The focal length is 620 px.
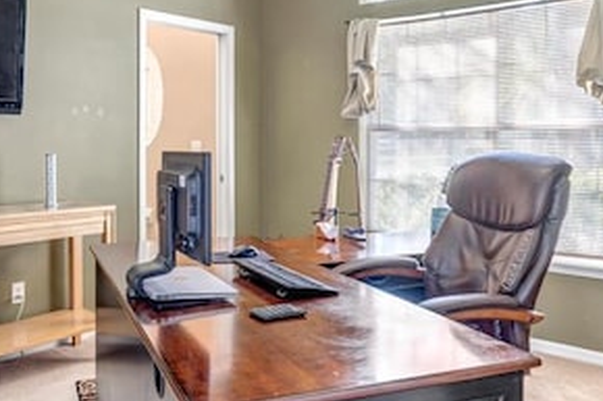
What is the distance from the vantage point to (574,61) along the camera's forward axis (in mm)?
3562

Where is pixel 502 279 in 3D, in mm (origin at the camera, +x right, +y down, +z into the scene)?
(768, 295, 2466)

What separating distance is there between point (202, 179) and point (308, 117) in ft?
10.5

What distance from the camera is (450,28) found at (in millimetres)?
4039

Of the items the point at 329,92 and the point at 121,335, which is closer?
the point at 121,335

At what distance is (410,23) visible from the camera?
4.21 m

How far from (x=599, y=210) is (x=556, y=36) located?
1.03 metres

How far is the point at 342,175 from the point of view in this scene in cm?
471

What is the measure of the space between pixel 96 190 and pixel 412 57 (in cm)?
232

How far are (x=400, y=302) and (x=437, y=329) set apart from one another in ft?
0.88

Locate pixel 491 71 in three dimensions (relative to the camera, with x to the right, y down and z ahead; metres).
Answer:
(1.19, -0.82, 3.89)

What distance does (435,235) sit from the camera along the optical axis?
2.86m

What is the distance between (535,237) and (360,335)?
4.00 ft

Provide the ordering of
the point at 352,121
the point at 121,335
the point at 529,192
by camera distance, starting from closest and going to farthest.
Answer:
the point at 121,335, the point at 529,192, the point at 352,121

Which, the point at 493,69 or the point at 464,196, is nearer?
the point at 464,196

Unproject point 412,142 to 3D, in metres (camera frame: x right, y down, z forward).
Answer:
(0.76, -0.42, 4.31)

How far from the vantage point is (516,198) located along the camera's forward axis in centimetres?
254

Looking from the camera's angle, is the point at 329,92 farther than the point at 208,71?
No

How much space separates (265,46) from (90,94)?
1696 millimetres

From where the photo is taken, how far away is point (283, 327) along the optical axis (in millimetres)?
1531

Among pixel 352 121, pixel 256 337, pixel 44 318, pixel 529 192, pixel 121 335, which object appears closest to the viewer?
pixel 256 337

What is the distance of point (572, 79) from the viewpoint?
3.59 m

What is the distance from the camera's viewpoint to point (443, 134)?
414 centimetres
